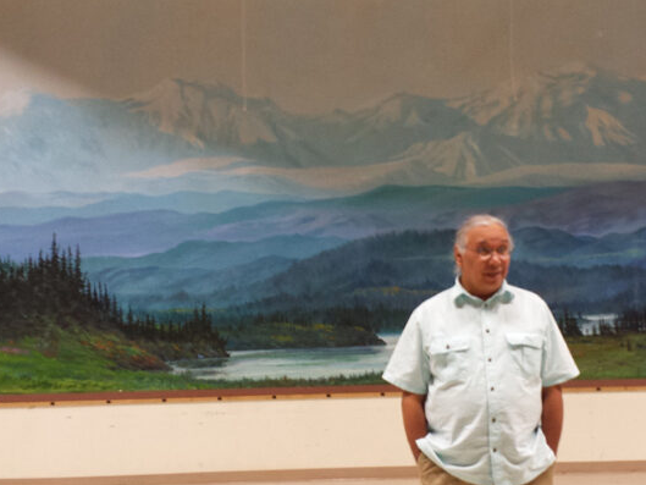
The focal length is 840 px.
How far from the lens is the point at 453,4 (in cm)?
592

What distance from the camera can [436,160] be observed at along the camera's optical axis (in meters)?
5.93

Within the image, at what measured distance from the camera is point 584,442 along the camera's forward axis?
221 inches

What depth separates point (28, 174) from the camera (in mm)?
6027

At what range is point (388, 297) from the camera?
5.87 m

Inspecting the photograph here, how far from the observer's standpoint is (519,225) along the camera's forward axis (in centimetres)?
586

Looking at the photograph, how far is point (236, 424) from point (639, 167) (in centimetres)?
333

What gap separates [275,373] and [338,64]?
2210 mm

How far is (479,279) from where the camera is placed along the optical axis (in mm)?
2265

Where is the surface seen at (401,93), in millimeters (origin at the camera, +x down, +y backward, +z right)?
(-1053, -5935, 556)

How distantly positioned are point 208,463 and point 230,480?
0.19 meters

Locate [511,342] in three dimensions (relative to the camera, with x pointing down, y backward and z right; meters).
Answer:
(0.27, -2.23, 0.50)

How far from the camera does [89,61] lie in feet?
19.8

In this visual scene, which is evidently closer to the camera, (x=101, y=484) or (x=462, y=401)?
(x=462, y=401)

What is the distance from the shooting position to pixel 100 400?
5.80m

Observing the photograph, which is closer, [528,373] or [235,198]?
[528,373]

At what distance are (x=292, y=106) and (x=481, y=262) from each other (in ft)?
12.8

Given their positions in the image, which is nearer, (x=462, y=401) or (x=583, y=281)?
(x=462, y=401)

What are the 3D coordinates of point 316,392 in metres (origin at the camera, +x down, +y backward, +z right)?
(1.02, -5.75, -0.04)

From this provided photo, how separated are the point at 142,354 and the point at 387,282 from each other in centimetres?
176

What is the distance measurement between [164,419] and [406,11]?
3287mm
